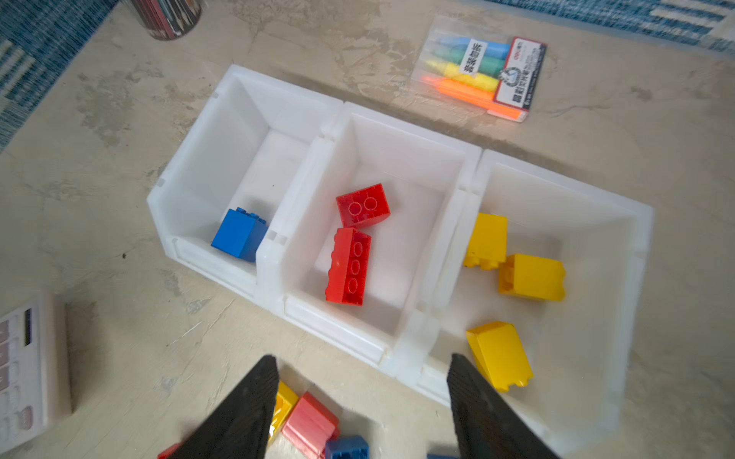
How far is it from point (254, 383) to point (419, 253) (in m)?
0.204

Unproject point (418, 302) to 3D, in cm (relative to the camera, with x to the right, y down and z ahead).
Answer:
(3.7, 4.9, 17.7)

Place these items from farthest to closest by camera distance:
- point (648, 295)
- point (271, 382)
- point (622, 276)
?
point (648, 295)
point (622, 276)
point (271, 382)

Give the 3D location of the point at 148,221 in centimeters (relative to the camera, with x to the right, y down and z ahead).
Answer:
(-25.2, -0.5, 30.3)

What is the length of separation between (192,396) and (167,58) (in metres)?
0.413

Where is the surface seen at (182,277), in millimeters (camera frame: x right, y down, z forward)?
(-197, 52, 281)

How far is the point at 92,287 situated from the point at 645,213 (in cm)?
51.3

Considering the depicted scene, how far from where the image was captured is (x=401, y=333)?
0.181 metres

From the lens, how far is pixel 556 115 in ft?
0.957

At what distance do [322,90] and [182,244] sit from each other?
0.230 meters

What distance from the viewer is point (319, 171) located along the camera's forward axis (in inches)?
8.27

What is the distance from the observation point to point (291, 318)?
22.5 cm

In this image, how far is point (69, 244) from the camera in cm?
30.4

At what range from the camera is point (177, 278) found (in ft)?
0.923

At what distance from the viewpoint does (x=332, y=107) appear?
0.735ft

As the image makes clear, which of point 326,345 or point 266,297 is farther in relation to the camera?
point 326,345

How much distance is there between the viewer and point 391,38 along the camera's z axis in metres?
0.342

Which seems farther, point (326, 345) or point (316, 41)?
point (316, 41)

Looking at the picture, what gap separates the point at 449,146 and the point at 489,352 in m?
0.156

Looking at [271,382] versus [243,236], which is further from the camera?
[243,236]

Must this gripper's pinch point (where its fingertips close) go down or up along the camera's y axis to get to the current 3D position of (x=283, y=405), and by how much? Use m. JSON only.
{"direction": "down", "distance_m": 0.093}

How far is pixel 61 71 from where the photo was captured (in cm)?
42.7

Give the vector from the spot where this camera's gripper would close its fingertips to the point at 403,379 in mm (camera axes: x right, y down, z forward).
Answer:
(33, 63, 110)

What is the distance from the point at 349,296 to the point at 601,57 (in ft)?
1.281

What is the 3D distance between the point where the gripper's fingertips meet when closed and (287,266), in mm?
131

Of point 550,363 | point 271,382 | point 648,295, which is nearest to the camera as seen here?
point 271,382

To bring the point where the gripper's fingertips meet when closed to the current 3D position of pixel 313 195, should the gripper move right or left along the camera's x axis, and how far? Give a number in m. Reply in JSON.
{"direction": "left", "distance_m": 0.039}
